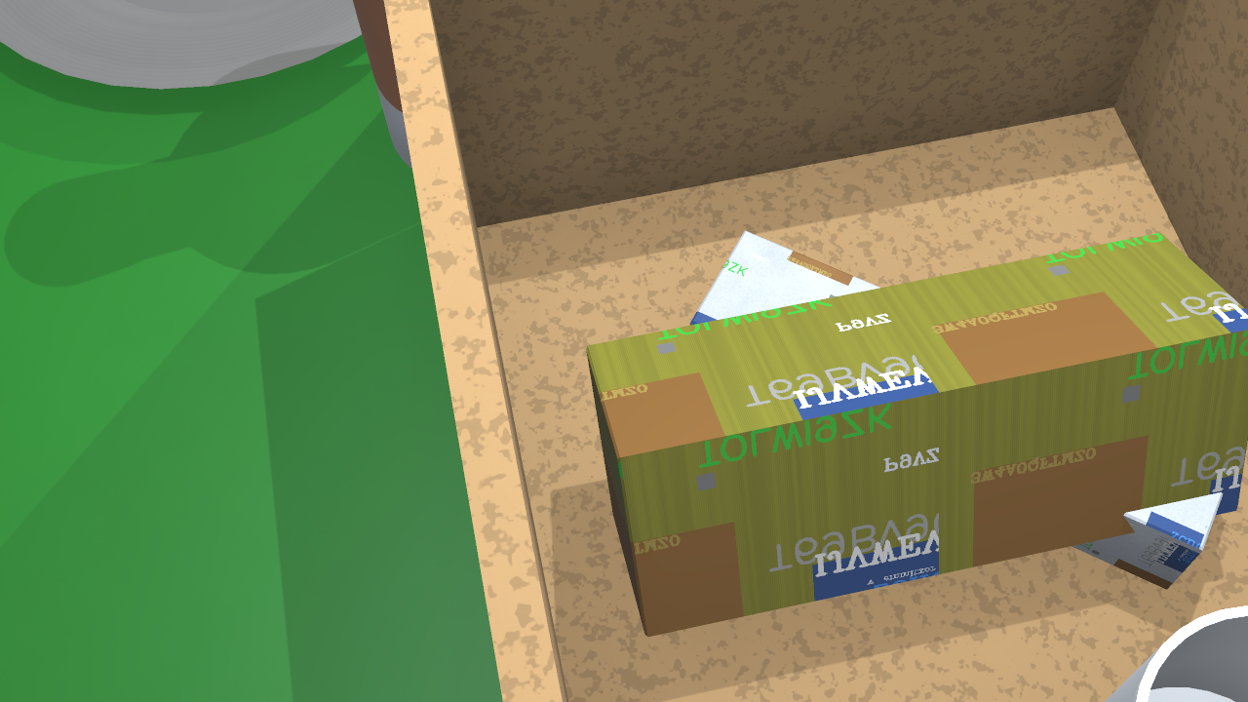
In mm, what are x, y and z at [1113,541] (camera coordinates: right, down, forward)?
(168, 65, 476)

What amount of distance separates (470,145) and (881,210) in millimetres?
170

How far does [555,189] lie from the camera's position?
558 millimetres

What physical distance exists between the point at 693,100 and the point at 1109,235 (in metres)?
0.178

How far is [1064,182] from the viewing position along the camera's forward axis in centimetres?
57.2

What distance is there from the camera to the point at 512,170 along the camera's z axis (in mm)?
541

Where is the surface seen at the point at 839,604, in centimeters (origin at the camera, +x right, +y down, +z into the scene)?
(7.6, 8.9, 48.6)

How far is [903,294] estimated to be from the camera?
0.468 m

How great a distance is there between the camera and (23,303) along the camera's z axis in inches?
22.06

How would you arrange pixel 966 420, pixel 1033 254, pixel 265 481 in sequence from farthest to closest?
pixel 1033 254 → pixel 265 481 → pixel 966 420

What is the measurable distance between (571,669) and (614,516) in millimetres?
55

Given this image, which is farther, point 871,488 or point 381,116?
point 381,116

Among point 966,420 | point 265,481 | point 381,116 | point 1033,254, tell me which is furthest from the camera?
point 381,116

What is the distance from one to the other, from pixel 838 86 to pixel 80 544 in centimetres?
33.2

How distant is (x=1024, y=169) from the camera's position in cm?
57.6

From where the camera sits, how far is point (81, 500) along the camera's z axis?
517 millimetres

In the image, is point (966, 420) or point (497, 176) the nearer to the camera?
point (966, 420)

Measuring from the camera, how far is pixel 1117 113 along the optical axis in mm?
589

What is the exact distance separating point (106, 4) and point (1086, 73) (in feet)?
1.412

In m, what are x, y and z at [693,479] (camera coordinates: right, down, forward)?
(0.021, 0.039, 0.421)

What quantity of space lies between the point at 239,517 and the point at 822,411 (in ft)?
0.742

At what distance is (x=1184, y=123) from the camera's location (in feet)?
1.758
